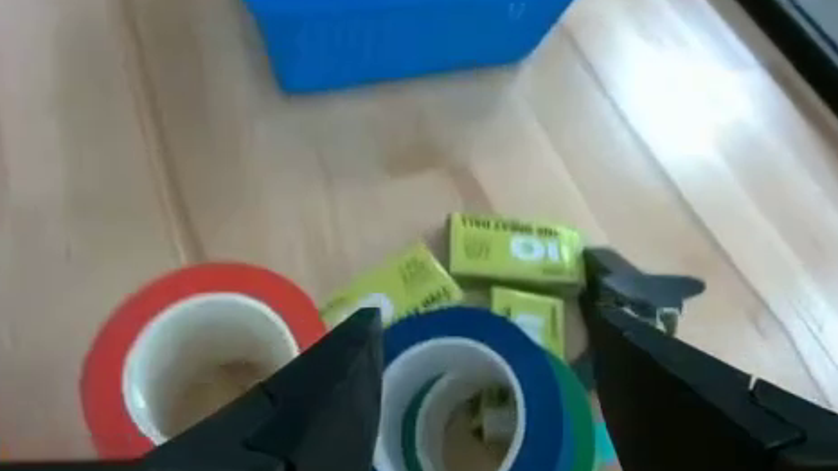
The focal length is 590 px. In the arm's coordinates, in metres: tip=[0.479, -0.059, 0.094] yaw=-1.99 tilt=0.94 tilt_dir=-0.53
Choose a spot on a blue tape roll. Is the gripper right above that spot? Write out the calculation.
Blue tape roll: at (466, 342)
Where the gripper would land: (435, 457)
Error right in the picture: about 0.002 m
Error up in the picture: about 0.018 m
Picture right, in the arm's axes = (cos(yaw), sin(yaw)) = (cos(-1.99), sin(-1.99)) = (-0.407, -0.913)
Picture up, in the arm's axes = (-sin(yaw), cos(yaw)) = (0.913, -0.407)
Move = error right * picture right + error up * picture up = 0.002 * (-0.407, -0.913) + 0.018 * (0.913, -0.407) = (0.016, -0.009) m
Target = tip + move = (0.479, -0.059) + (0.016, -0.009) = (0.495, -0.068) m
Length of the move = sqrt(0.016^2 + (-0.009)^2) = 0.018 m
Lined up (within 0.02 m)? 0.018 < 0.02, so yes
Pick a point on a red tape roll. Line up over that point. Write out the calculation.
Red tape roll: at (241, 279)
Where the gripper would land: (435, 457)
Error right in the picture: about -0.062 m
Error up in the picture: about 0.035 m
Picture right, in the arm's axes = (cos(yaw), sin(yaw)) = (cos(-1.99), sin(-1.99)) = (-0.407, -0.913)
Picture up, in the arm's axes = (-sin(yaw), cos(yaw)) = (0.913, -0.407)
Move = error right * picture right + error up * picture up = -0.062 * (-0.407, -0.913) + 0.035 * (0.913, -0.407) = (0.057, 0.042) m
Target = tip + move = (0.479, -0.059) + (0.057, 0.042) = (0.536, -0.017) m
Length of the move = sqrt(0.057^2 + 0.042^2) = 0.071 m
Lined up to begin with (within 0.02 m)? 0.071 >= 0.02, so no
